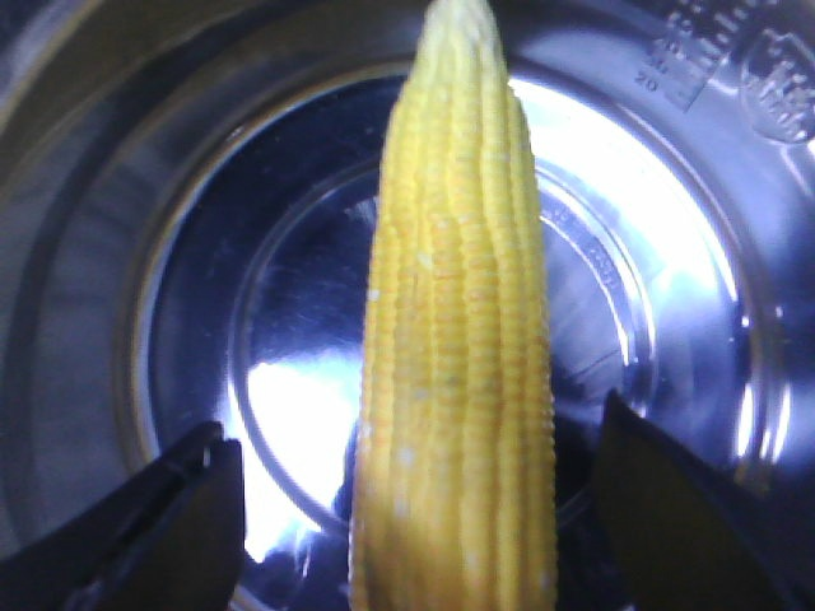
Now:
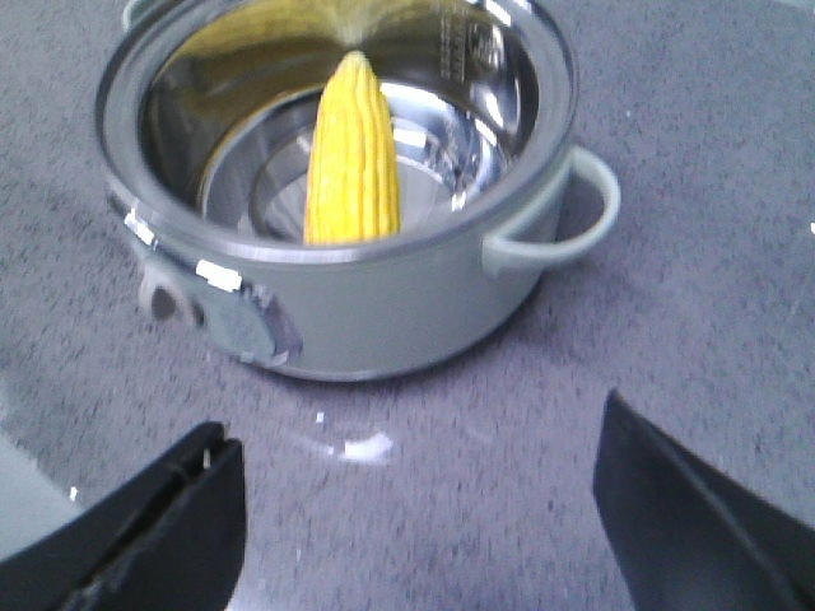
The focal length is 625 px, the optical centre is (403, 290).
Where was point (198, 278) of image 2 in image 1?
out of view
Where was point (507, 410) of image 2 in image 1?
out of view
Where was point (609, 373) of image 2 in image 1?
out of view
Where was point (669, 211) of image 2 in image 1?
out of view
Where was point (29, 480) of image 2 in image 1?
out of view
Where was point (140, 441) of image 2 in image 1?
out of view
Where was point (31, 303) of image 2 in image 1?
out of view
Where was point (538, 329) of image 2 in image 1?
out of view
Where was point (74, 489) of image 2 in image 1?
out of view
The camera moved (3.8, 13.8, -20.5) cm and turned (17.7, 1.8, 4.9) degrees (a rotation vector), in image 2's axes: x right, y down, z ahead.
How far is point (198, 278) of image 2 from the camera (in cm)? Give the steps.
Same point in image 1: out of view, so can't triangulate
Depth ≈ 27.1 cm
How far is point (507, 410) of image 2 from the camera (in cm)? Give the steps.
Same point in image 1: out of view, so can't triangulate
Depth ≈ 35.4 cm
